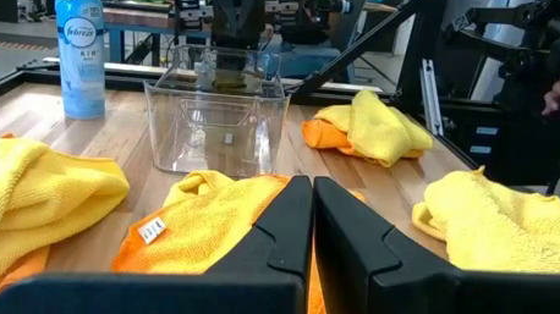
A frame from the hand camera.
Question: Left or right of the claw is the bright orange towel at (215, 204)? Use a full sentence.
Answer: Compared with the jaws, the bright orange towel at (215, 204) is off to the left.

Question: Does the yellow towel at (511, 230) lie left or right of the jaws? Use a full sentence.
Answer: The lateral correction needed for the yellow towel at (511, 230) is to the right.

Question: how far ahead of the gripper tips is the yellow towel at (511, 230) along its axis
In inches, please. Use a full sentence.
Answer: In the gripper's forward direction, the gap from the tips to the yellow towel at (511, 230) measures 7.0 in.

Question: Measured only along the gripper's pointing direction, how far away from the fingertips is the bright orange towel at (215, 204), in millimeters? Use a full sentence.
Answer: To be level with the bright orange towel at (215, 204), the gripper must still advance 215 mm.

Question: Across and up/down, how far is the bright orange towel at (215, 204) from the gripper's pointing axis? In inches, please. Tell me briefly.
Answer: Go 2.7 in to the left and 5.2 in down.

